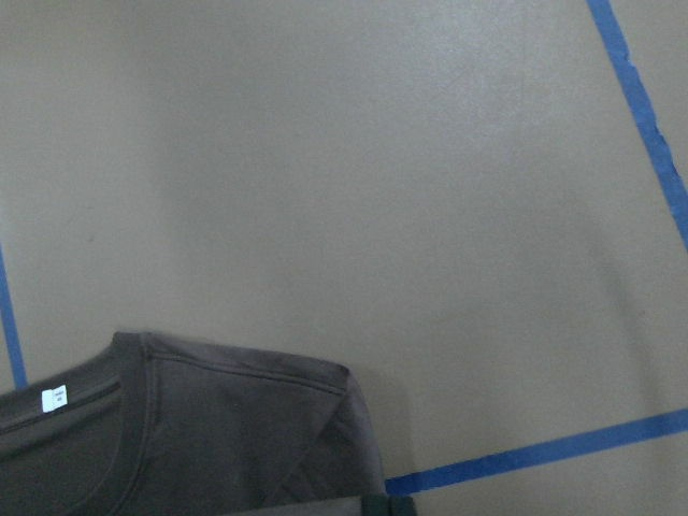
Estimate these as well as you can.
Input: distance from camera to pixel (13, 182)?
a) 8.4 centimeters b) 16.9 centimeters c) 34.1 centimeters d) 68.6 centimeters
Output: c
Input: What's the camera's distance to pixel (295, 56)?
a) 13.9 centimeters b) 30.0 centimeters c) 3.0 centimeters d) 6.4 centimeters
Output: b
Input: Pixel (442, 23) or pixel (636, 455), farther from camera?
a) pixel (636, 455) b) pixel (442, 23)
Output: b
Input: Say the depth of pixel (288, 301).
a) 64.6 centimeters b) 28.6 centimeters c) 43.0 centimeters d) 19.0 centimeters
Output: b
